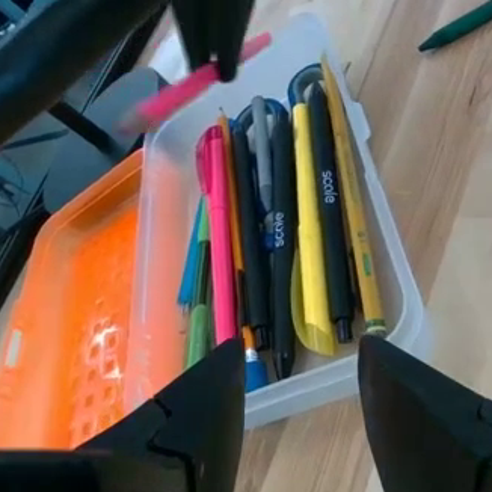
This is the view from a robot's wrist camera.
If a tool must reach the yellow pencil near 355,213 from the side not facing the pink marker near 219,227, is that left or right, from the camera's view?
Right.
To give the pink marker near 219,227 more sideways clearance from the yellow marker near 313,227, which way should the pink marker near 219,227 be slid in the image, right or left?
Left.
